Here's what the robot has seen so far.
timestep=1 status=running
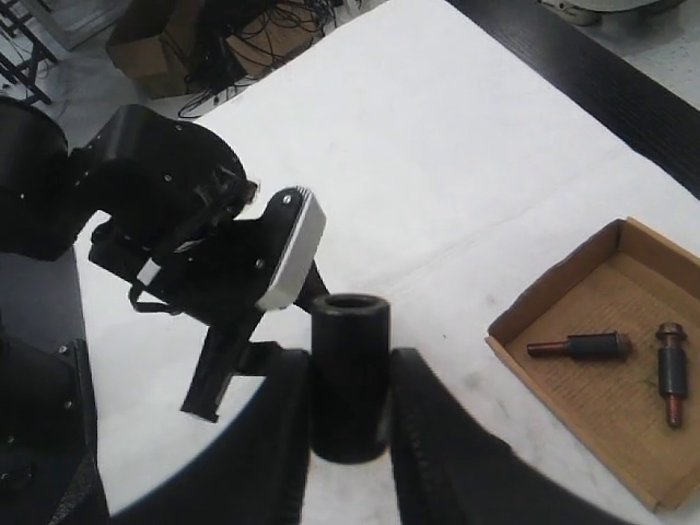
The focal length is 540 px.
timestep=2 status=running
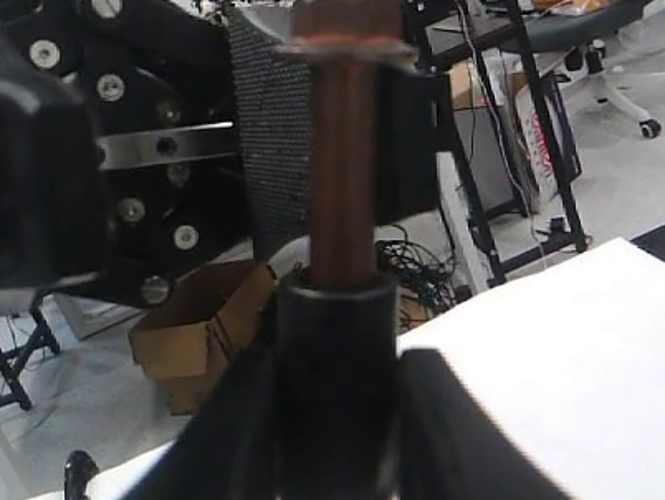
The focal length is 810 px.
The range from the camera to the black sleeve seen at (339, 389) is 11.2 centimeters.
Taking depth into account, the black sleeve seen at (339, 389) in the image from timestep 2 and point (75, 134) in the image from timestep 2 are 4.8 centimeters apart.
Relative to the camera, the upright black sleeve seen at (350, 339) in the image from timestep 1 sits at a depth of 10.7 centimeters.
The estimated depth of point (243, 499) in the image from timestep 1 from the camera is 6.5 centimeters.
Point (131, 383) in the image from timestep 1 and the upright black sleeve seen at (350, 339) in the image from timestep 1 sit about 52.9 centimeters from each other.
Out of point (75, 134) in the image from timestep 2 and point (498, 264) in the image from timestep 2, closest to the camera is point (75, 134) in the image from timestep 2.
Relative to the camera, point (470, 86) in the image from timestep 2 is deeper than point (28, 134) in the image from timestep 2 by 231.6 centimeters.
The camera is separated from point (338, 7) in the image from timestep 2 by 10.4 centimeters.
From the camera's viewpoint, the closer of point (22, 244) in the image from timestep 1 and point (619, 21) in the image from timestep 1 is point (22, 244) in the image from timestep 1.
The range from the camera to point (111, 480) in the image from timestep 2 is 67.7 centimeters.
